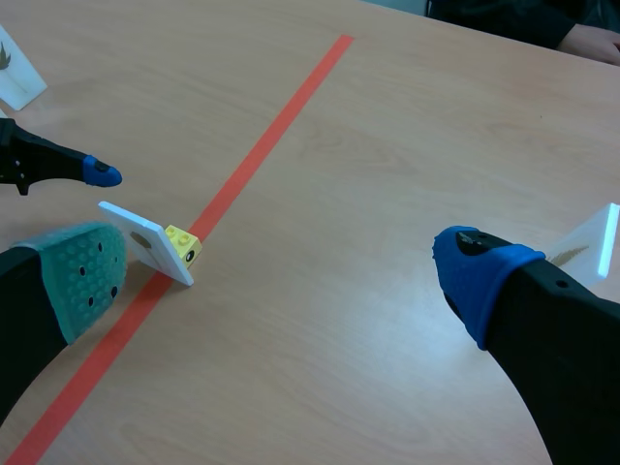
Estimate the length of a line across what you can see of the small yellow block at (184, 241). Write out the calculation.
Physical span ≈ 3.4 cm
Opposite edges: (176, 227), (195, 259)
Span in the image = √((195 - 176)² + (259 - 227)²) = 37 px
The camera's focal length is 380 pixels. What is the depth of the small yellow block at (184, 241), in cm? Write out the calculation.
Depth = focal length × physical span / span in the image = 380 × 3.4 / 37 = 34.9 cm
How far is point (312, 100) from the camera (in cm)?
46.8
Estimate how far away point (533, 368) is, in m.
0.077
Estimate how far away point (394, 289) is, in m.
0.344
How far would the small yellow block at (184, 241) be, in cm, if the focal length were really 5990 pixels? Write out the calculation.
Depth = focal length × physical span / span in the image = 5990 × 3.4 / 37 = 550.4 cm
